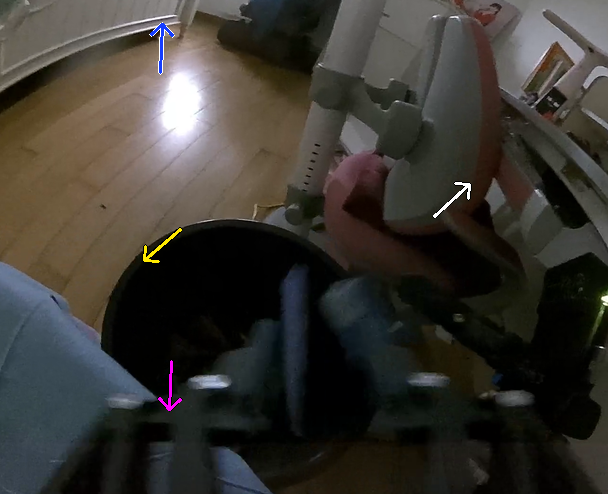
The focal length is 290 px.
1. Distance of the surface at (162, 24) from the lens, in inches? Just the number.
58.1
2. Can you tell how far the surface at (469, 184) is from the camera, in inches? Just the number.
14.0
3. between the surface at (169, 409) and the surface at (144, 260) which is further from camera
surface at (144, 260)
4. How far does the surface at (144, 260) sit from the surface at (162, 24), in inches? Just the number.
87.0
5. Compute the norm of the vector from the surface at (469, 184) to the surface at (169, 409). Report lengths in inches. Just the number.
16.4
